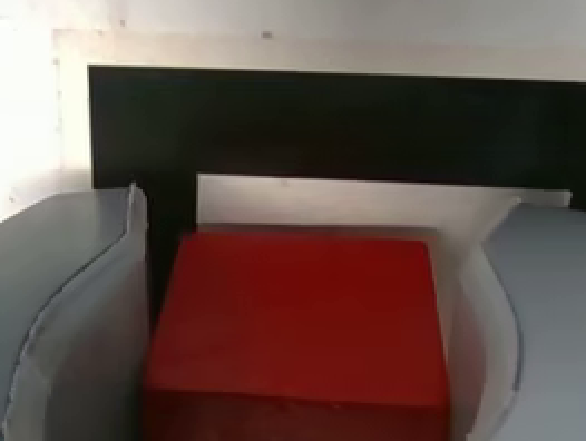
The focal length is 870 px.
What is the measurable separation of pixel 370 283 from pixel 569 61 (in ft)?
0.147

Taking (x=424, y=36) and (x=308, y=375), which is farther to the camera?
(x=424, y=36)

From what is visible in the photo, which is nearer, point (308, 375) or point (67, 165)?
point (308, 375)

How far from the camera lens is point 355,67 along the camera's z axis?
14.0 centimetres

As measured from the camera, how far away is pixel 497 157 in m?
0.148

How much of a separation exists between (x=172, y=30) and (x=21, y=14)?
2.4 centimetres

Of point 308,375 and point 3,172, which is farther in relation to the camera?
point 3,172

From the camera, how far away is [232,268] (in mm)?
136

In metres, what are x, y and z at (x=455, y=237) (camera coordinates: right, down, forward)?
(0.027, 0.003, 0.154)

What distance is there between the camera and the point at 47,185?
0.483ft

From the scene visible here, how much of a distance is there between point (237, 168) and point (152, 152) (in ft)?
0.047

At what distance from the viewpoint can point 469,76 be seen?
14.2 centimetres

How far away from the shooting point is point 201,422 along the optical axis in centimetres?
11.3

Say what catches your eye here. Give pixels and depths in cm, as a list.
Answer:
- red cube (306, 335): 12.3 cm

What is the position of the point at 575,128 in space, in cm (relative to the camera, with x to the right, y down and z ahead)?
(4.3, -1.4, 14.6)

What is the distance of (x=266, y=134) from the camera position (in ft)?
0.474

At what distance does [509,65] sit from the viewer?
5.55 inches

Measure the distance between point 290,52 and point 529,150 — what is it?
4.1 cm
